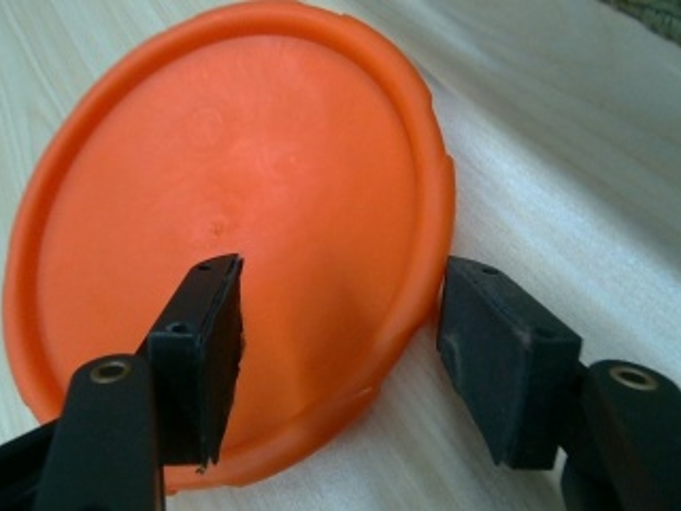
(1) So how far is the orange disc at (252, 179) from the point at (190, 309)?
Solution: That's roughly 0.079 m.
(2) Which is further into the scene, the point at (109, 86) or the point at (305, 311)?
Solution: The point at (109, 86) is the more distant one.
(3) How far does the orange disc at (252, 179) lie from the point of view of this shot?
Solution: Around 0.147 m.
